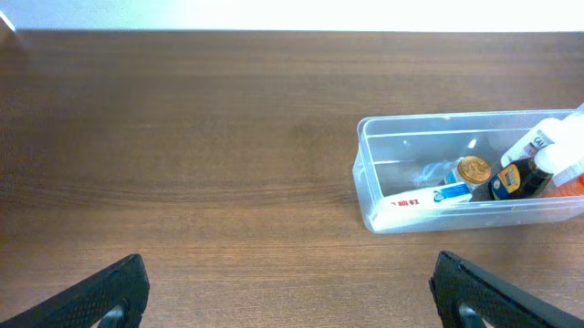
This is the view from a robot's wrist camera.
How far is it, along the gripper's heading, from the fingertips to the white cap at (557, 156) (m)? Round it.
0.24 meters.
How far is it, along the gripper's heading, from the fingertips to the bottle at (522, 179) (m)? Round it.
0.26 meters.
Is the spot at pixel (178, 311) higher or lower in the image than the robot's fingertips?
Lower.
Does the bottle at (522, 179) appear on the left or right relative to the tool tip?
Right.
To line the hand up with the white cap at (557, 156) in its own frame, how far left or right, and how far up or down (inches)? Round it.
Right by 12 inches, down by 3 inches.
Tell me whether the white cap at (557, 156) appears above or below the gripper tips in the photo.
Above.
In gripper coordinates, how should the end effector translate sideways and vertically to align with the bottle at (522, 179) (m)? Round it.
Right by 0.29 meters, down by 0.11 meters.
